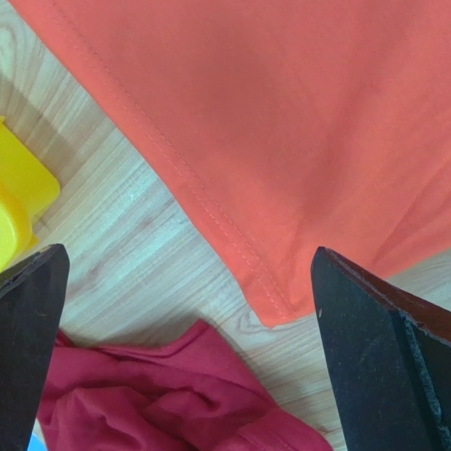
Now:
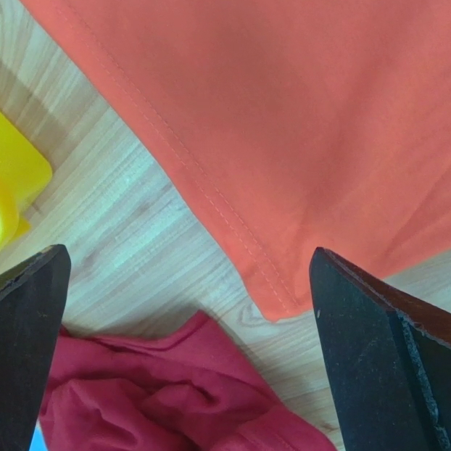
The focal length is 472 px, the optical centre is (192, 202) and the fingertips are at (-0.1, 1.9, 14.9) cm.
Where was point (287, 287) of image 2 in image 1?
[282, 294]
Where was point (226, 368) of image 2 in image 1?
[226, 374]
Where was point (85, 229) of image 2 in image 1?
[90, 243]
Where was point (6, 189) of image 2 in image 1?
[20, 203]
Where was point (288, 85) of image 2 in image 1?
[281, 108]
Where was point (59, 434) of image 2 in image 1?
[64, 442]
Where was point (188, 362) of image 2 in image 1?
[190, 369]
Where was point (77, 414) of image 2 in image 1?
[82, 422]
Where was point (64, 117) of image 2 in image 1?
[72, 137]
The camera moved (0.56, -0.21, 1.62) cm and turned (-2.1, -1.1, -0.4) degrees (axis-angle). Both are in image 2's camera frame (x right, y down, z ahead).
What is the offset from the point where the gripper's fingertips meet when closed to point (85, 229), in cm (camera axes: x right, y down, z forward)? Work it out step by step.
Same point in image 1: (90, 243)
Lens distortion: small, but there's too little parallax to triangulate reliably
Depth ≈ 27.2 cm
Right of the camera = (x − centre x) × depth / focal length = (85 − 192) × 27.2 / 472 = -6.2 cm
Down from the camera = (y − centre y) × depth / focal length = (229 − 202) × 27.2 / 472 = 1.6 cm
From the fingertips = (right, down, depth) − fingertips = (-6.2, 1.6, 27.2) − (-0.1, 1.9, 14.9) = (-6.1, -0.3, 12.3) cm
Between the fingers? no
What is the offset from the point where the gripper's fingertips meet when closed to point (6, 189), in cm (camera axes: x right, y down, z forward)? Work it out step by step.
Same point in image 1: (20, 203)
Lens distortion: small
Corrected for the turn = (20, 203) rotated by (2.1, 1.1, 0.4) degrees = (30, 185)
Shift in x = 30 − 6 = 24 px
Pixels from centre = 30 − 192 = -162 px
Depth = (focal length × move right − pixels from centre × move ahead) / shift = (472 × 0.56 − (-162) × 1.62) / 24 = (264.32 − (-262.44)) / 24 = 526.76 / 24 = 21.9 cm
Right of the camera = (x − centre x) × depth / focal length = (6 − 192) × 21.9 / 472 = -8.6 cm
Down from the camera = (y − centre y) × depth / focal length = (189 − 202) × 21.9 / 472 = -0.6 cm
From the fingertips = (right, down, depth) − fingertips = (-8.6, -0.6, 21.9) − (-0.1, 1.9, 14.9) = (-8.5, -2.5, 7.0) cm
Between the fingers? no
